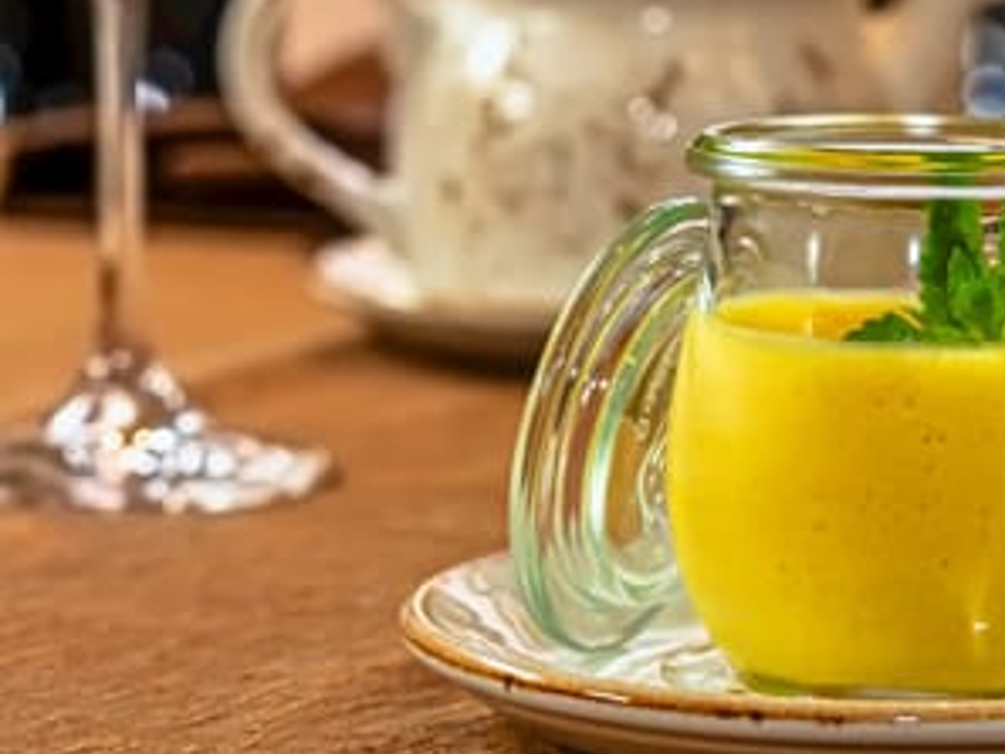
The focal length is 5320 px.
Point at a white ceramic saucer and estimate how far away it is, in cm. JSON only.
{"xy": [421, 312], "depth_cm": 125.6}
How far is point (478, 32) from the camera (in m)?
1.269
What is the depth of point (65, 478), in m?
1.097
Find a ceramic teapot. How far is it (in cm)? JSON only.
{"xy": [600, 35], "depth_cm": 125.9}
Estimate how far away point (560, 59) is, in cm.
125.9
